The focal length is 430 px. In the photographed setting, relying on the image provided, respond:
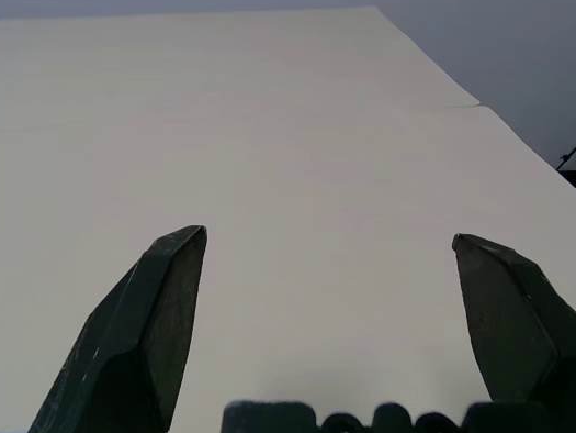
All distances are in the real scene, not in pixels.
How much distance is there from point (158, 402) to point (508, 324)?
0.243 feet

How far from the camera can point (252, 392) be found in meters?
0.193

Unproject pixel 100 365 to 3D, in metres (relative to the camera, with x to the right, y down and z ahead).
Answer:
(-0.030, 0.024, 0.070)

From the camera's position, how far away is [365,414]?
17.9 cm

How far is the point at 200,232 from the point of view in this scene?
11.6cm

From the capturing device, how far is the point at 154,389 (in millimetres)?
80

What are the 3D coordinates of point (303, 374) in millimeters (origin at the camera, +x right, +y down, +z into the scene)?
(7, 72, 197)

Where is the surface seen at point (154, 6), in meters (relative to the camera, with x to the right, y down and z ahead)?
(-0.257, -0.403, 0.826)

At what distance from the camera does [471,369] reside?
0.626 feet

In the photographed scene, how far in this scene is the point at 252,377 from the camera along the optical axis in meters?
0.198

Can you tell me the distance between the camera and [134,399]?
79 millimetres

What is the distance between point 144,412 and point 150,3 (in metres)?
0.897

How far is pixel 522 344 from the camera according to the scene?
0.086m

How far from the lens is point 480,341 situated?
10.5 cm
